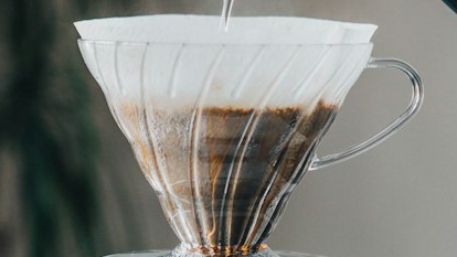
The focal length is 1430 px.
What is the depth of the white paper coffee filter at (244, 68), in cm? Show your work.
Opposite edges: (82, 57), (370, 60)
Physical size ≈ 13.4 cm
Size in pixels = √((370 − 82)² + (60 − 57)²) = 288 px
Depth = focal length × physical size ÷ size in pixels = 1430 × 13.4 ÷ 288 = 66.5 cm
